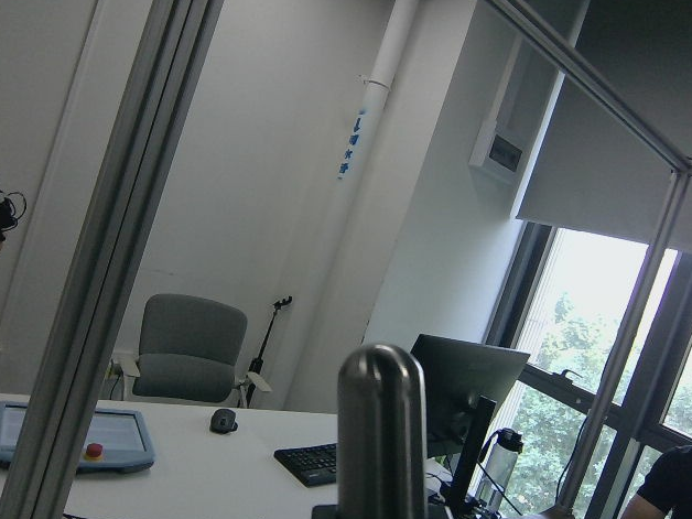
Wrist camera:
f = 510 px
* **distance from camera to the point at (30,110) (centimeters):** 213.4
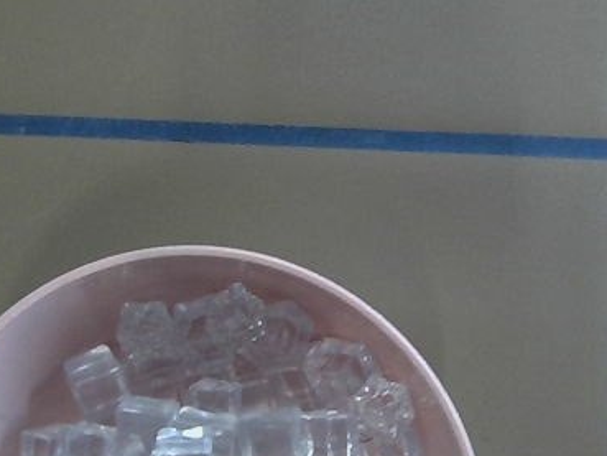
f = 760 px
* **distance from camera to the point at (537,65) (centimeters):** 36.0
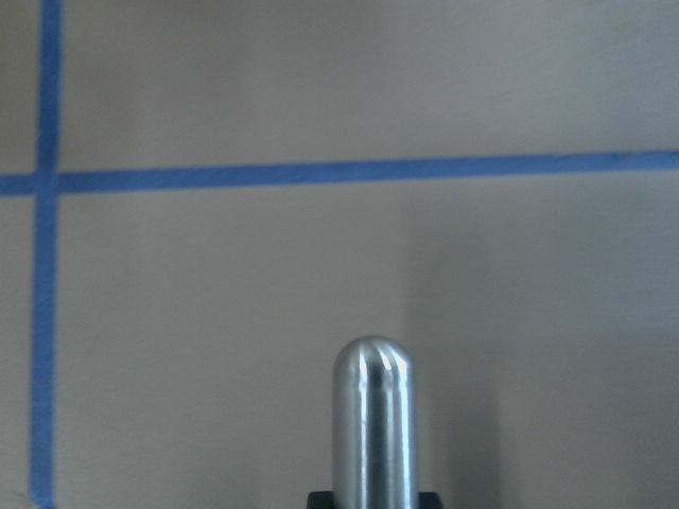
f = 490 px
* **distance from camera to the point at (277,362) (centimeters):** 19.7
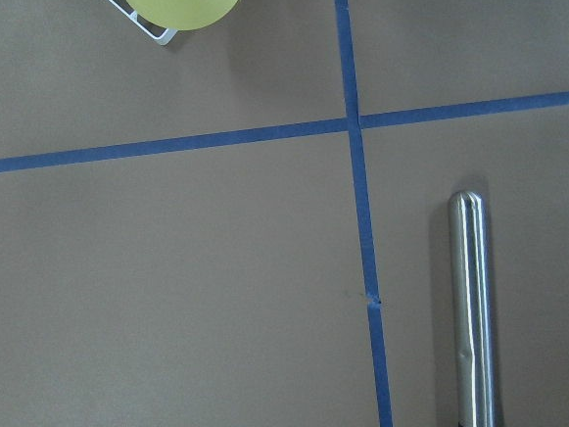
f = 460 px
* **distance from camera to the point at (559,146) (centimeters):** 34.0
